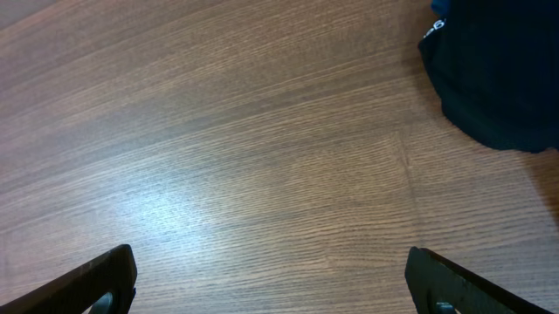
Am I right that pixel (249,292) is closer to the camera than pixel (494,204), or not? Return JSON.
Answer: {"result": false}
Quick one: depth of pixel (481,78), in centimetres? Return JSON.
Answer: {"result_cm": 20.2}
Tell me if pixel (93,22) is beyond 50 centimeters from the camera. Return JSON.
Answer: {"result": false}
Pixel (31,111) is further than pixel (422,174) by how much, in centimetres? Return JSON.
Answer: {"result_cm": 12.4}
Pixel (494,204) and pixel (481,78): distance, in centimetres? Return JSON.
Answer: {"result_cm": 9.3}
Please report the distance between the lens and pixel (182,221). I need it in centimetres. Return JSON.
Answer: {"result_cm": 27.0}
